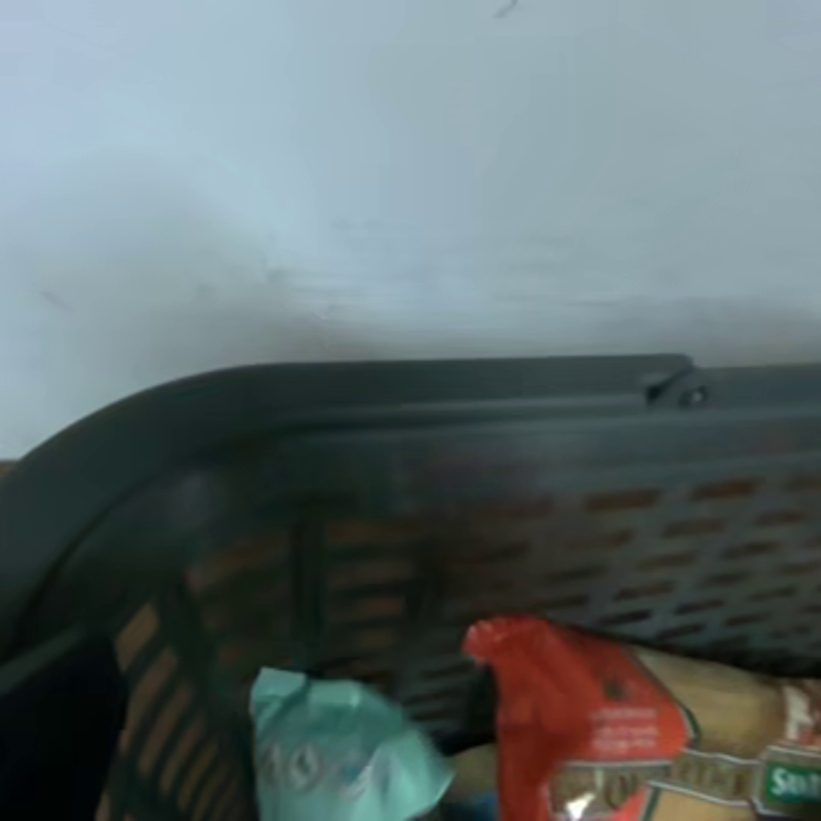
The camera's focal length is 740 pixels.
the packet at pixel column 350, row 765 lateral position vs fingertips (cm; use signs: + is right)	-4.1
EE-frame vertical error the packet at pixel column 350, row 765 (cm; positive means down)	+13.2
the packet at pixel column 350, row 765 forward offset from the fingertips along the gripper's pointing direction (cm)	9.1
